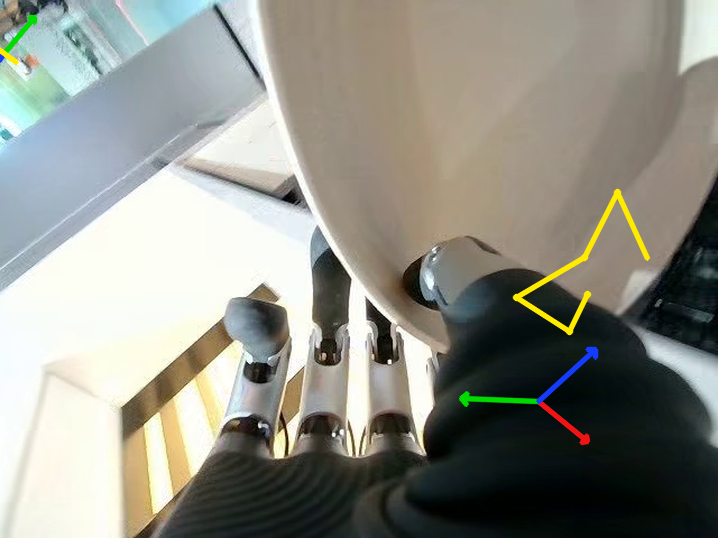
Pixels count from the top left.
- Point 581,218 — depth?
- 6.3 in.
